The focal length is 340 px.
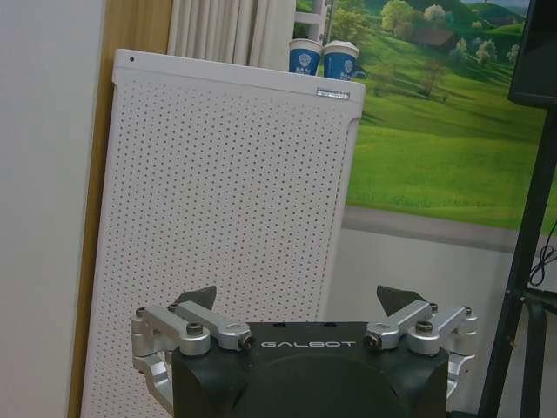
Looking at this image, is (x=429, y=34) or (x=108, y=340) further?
(x=429, y=34)

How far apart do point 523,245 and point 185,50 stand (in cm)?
124.3

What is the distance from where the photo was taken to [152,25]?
0.94 m

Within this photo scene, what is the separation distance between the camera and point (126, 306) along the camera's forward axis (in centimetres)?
79.9

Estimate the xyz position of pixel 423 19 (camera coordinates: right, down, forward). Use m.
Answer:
(0.489, -0.664, 1.159)

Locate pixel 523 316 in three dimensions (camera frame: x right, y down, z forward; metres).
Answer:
(0.876, 0.368, 1.224)

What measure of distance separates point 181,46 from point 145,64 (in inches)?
14.84

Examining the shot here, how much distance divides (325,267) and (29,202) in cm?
68.6

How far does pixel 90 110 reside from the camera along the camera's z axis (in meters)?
0.74

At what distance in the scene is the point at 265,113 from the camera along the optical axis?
2.431 ft

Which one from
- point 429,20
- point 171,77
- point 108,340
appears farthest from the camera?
point 429,20

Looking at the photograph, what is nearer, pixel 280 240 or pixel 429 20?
pixel 280 240

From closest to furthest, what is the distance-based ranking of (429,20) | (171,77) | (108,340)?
(171,77) < (108,340) < (429,20)

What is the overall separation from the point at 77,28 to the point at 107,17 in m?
0.07

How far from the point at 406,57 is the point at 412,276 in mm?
772

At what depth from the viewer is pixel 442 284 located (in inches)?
49.06

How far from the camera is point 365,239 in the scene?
1.24 meters

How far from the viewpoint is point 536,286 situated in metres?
1.23

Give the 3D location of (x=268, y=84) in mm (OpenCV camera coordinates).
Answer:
(-25, -277, 735)

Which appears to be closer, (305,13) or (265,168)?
(265,168)

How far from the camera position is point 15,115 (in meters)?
0.75

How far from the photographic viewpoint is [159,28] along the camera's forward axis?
98.9 cm

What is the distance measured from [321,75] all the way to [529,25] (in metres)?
0.57
